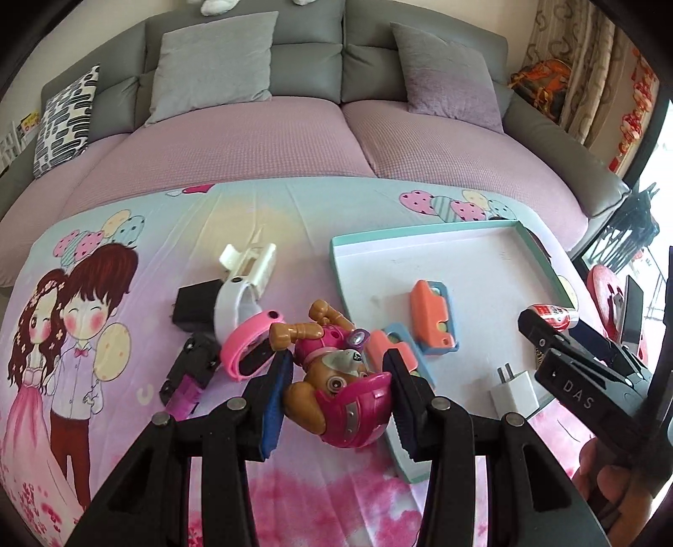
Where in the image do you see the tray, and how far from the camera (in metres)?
(425, 236), 0.285 metres

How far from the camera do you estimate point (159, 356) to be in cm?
19.8

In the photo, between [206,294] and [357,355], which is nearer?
[357,355]

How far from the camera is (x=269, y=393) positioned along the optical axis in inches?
3.32

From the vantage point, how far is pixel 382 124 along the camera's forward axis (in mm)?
549

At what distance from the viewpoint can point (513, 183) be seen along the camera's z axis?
0.469 m

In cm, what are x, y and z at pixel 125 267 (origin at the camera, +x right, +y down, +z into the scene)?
(-25.8, -2.7, 24.1)

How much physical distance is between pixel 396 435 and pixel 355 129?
0.691 metres

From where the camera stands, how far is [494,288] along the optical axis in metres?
0.268

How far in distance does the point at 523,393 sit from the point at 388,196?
0.979 feet

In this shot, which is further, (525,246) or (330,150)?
(330,150)

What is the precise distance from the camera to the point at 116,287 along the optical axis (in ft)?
0.738

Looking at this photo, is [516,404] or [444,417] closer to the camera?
[444,417]

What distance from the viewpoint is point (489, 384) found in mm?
207

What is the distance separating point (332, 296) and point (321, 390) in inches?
6.28

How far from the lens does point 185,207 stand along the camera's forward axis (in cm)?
30.4

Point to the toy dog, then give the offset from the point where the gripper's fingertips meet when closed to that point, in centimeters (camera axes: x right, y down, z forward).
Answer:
[332, 391], offset (-0.1, 0.5, -3.6)

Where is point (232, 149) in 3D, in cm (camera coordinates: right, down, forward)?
(-19.3, -26.5, 40.7)

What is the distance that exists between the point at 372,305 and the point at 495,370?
0.145 metres
